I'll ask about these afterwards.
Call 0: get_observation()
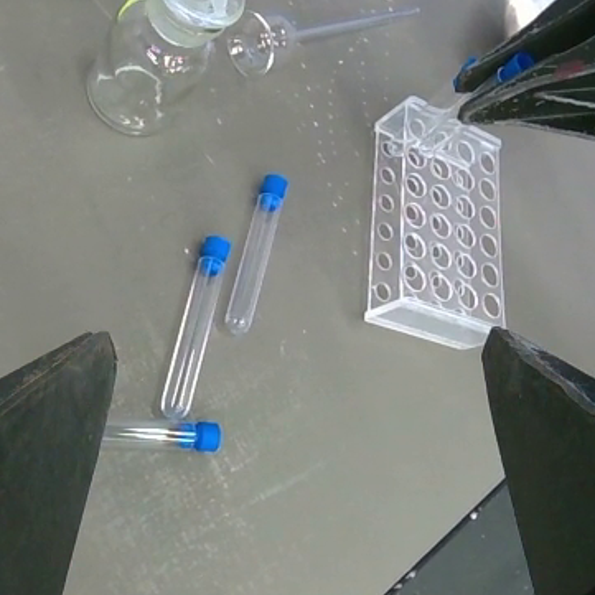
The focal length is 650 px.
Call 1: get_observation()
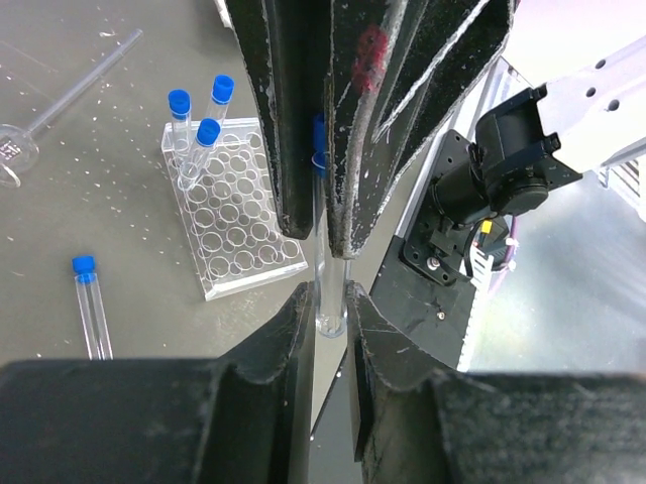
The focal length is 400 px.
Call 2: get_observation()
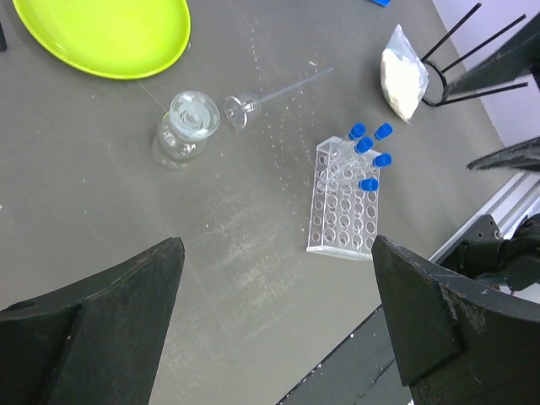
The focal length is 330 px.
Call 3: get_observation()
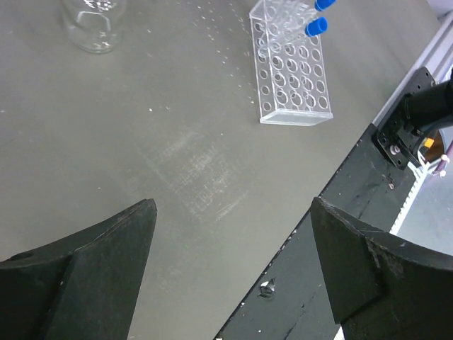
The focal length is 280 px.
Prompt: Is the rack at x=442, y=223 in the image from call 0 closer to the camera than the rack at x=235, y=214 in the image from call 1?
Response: no

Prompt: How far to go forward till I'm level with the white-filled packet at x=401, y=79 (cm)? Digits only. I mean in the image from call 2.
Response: 34.0

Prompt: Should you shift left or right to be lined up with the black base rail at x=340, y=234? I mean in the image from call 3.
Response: right

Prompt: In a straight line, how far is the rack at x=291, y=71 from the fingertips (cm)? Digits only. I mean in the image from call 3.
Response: 20.2

